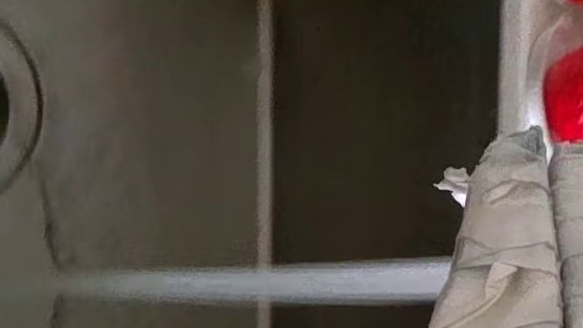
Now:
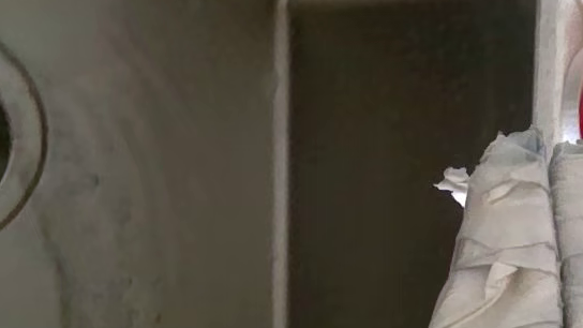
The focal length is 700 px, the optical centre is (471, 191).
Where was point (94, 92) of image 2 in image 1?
[87, 67]
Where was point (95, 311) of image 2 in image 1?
[89, 270]
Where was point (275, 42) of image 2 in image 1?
[259, 25]
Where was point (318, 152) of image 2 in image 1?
[300, 129]
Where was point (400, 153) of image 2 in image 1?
[376, 128]
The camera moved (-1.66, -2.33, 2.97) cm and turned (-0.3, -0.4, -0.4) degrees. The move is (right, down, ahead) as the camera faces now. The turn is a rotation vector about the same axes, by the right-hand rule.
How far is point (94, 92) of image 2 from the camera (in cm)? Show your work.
Match in image 1: (87, 67)
Lens distortion: small
With the camera's turn undone = (87, 67) rotated by (0.3, 0.4, 0.4) degrees = (94, 61)
Disparity in y = 61 - 92 = -31 px
Pixels from centre = 61 - 191 = -130 px
Depth = (focal length * move down - pixels from centre * move ahead) / disparity = (700 * (-2.33) - (-130) * 2.97) / (-31) = (-1631 - (-386.1)) / (-31) = -1244.9 / (-31) = 40.2 cm
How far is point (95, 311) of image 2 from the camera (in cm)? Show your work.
Match in image 1: (89, 270)
Lens distortion: small
With the camera's turn undone = (89, 270) rotated by (0.3, 0.4, 0.4) degrees = (95, 263)
Disparity in y = 263 - 311 = -48 px
Pixels from centre = 263 - 191 = 72 px
Depth = (focal length * move down - pixels from centre * move ahead) / disparity = (700 * (-2.33) - 72 * 2.97) / (-48) = (-1631 - 213.84) / (-48) = -1844.84 / (-48) = 38.4 cm
